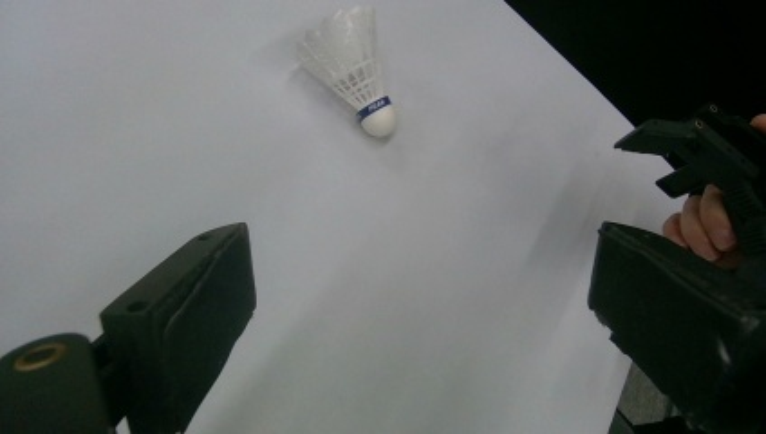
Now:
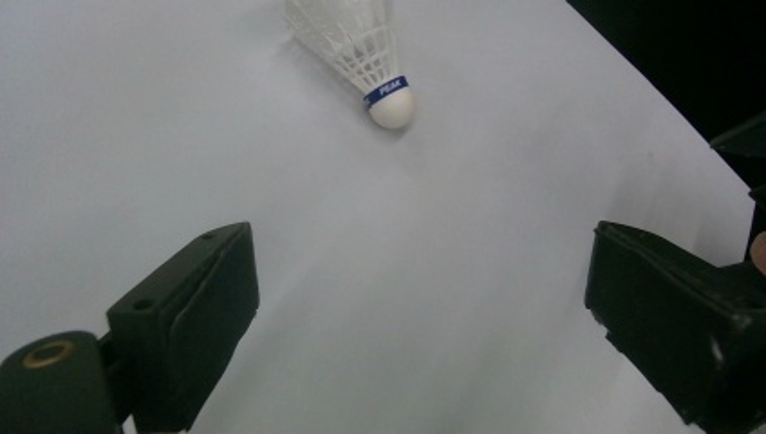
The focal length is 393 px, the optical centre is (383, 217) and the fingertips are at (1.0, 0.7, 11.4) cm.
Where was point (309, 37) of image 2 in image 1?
[313, 67]
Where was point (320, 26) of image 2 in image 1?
[322, 60]
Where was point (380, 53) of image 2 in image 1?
[368, 79]
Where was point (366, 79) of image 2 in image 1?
[358, 99]
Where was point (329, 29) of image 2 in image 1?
[329, 62]
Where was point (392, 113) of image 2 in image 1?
[379, 125]
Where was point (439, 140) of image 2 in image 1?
[418, 145]
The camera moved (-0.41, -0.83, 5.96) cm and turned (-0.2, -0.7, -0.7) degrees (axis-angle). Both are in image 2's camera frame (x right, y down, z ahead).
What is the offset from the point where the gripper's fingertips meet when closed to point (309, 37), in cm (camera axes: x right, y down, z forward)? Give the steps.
Same point in image 1: (313, 67)
Lens distortion: small
Corrected for the turn = (313, 67) rotated by (0.2, 0.7, 0.7) degrees = (320, 65)
Parallax in y = 65 - 37 = 28 px
Pixels from centre = 65 - 217 = -152 px
Depth = (focal length * move down - pixels from centre * move ahead) / parallax = (393 * (-0.83) - (-152) * 5.96) / 28 = (-326.19 - (-905.92)) / 28 = 579.73 / 28 = 20.7 cm
Right of the camera = (x - centre x) * depth / focal length = (309 - 383) * 20.7 / 393 = -3.9 cm
Down from the camera = (y - centre y) * depth / focal length = (37 - 217) * 20.7 / 393 = -9.5 cm
From the fingertips = (right, down, depth) - fingertips = (-3.9, -9.5, 20.7) - (1.0, 0.7, 11.4) = (-4.9, -10.2, 9.3) cm
Between the fingers? no
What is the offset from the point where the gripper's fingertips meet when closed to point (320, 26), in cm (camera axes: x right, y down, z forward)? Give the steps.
Same point in image 1: (322, 60)
Lens distortion: small
Corrected for the turn = (322, 60) rotated by (0.2, 0.7, 0.7) degrees = (329, 58)
Parallax in y = 58 - 26 = 32 px
Pixels from centre = 58 - 217 = -159 px
Depth = (focal length * move down - pixels from centre * move ahead) / parallax = (393 * (-0.83) - (-159) * 5.96) / 32 = (-326.19 - (-947.64)) / 32 = 621.45 / 32 = 19.4 cm
Right of the camera = (x - centre x) * depth / focal length = (320 - 383) * 19.4 / 393 = -3.1 cm
Down from the camera = (y - centre y) * depth / focal length = (26 - 217) * 19.4 / 393 = -9.4 cm
From the fingertips = (right, down, depth) - fingertips = (-3.1, -9.4, 19.4) - (1.0, 0.7, 11.4) = (-4.1, -10.1, 8.0) cm
Between the fingers? no
